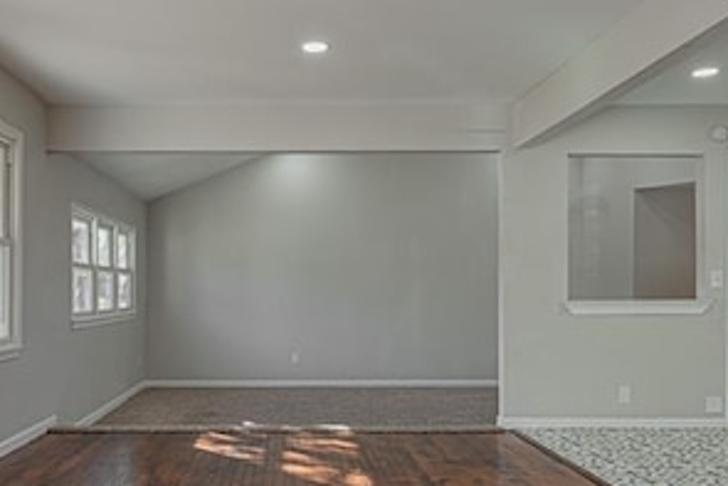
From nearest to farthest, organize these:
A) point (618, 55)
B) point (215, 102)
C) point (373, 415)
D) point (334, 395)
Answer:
1. point (618, 55)
2. point (215, 102)
3. point (373, 415)
4. point (334, 395)

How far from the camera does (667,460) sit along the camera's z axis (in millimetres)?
4942

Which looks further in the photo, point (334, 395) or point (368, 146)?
point (334, 395)

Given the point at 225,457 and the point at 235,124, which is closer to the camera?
the point at 225,457

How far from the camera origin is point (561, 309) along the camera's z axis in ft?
20.1

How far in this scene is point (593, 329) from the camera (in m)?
6.16

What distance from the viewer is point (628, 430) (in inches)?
235

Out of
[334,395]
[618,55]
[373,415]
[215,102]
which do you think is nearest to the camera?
[618,55]

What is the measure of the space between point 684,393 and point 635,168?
175cm

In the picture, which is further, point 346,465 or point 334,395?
point 334,395

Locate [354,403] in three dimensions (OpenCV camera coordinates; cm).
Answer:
(-12, 169, 825)

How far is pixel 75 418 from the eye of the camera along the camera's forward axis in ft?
20.8

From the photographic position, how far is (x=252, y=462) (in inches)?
183

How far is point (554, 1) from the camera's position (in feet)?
12.8

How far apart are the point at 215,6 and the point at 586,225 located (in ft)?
11.8

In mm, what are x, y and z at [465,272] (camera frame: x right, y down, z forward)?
(1230, 387, 10029)

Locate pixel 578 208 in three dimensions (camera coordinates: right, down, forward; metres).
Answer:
(1.62, -0.25, 6.29)

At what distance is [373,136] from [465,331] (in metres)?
4.60

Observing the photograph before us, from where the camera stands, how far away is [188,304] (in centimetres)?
970

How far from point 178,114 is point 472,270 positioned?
5.21 metres

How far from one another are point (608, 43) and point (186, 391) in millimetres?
6433

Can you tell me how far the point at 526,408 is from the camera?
19.9 ft

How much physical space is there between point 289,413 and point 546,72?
4016 millimetres
